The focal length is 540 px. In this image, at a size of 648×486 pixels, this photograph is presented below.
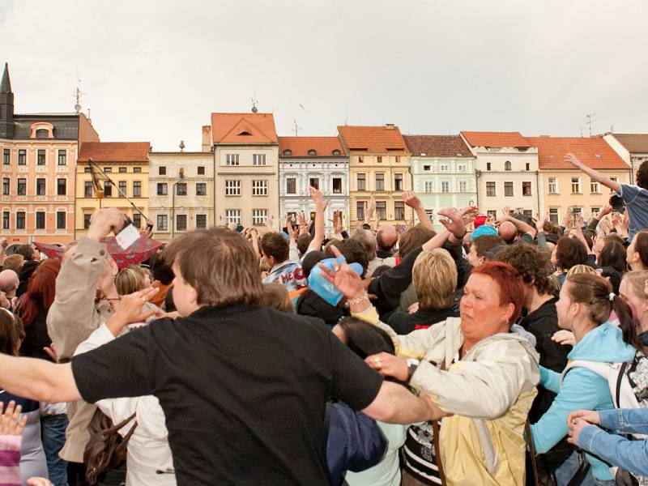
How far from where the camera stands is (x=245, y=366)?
1854 mm

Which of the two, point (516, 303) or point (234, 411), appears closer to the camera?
point (234, 411)

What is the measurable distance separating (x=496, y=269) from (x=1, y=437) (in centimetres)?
249

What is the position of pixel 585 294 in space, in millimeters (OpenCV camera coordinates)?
(1670, 329, 3463)

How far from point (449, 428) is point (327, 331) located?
1074mm

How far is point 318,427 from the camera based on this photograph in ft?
6.56

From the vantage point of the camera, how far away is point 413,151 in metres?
51.8

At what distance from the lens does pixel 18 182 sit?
46.9 metres

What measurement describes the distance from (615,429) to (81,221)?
49702 millimetres

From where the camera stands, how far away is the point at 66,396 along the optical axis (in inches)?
71.8

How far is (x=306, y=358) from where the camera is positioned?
6.30 feet

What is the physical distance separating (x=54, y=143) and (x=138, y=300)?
5044 centimetres

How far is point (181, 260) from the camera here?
2070mm

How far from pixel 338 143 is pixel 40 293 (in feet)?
157

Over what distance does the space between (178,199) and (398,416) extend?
48.0m

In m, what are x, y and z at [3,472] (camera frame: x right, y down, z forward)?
(-1.36, 0.97, 2.29)

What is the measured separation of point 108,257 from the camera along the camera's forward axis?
312 centimetres

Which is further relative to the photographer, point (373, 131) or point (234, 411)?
point (373, 131)

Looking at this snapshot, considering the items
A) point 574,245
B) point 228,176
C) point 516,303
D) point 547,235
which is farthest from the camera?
point 228,176

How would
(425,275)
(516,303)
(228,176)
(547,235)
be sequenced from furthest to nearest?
(228,176), (547,235), (425,275), (516,303)

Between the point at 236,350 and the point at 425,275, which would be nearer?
the point at 236,350

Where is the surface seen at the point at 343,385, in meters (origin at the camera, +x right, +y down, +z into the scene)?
(0.07, 0.52, 1.99)

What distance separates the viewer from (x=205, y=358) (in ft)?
6.13
